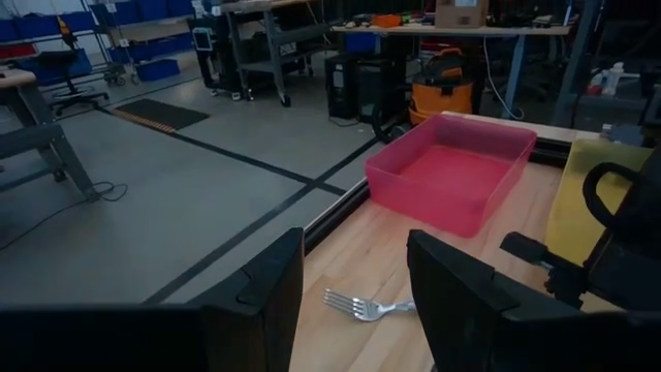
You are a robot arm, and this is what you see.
**Question:** What distance is the silver-tined fork at column 359, row 306 from the robot's fingertips? A rough figure will do.
**Answer:** 0.28 m

